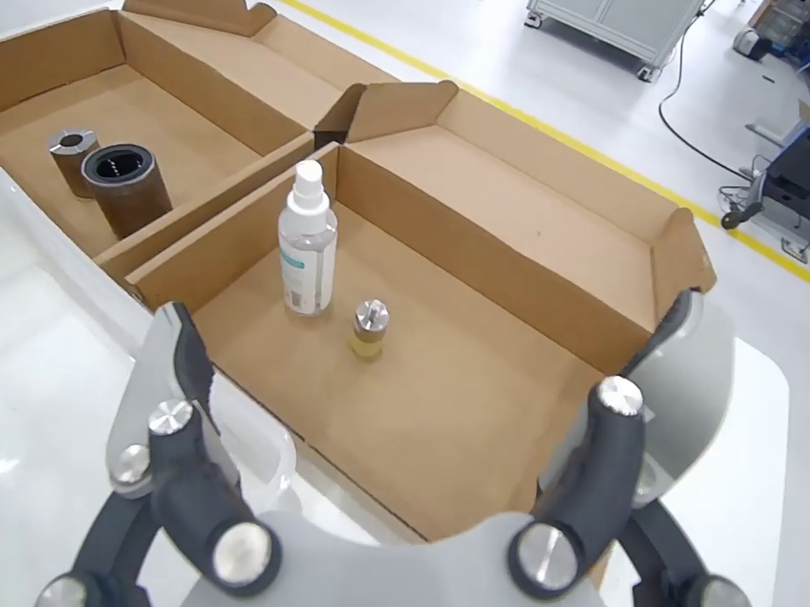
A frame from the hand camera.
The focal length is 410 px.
Gust hitting the bushing on its outward-facing side: would it move left or right in the photo? Right.
Told to pick the object farther left in the photo, which should the robot choose: the spray bottle at (307, 245) or the bushing? The bushing.
